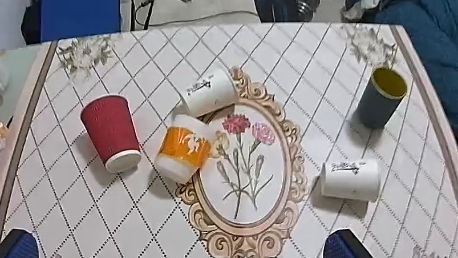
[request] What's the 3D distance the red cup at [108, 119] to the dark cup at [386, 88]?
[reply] The direct distance between the red cup at [108, 119] and the dark cup at [386, 88] works out to 48.9 centimeters.
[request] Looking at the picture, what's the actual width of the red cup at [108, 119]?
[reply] The red cup at [108, 119] is approximately 7.3 centimeters in width.
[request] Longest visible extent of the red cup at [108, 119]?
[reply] From one end to the other, the red cup at [108, 119] is roughly 12.7 centimeters.
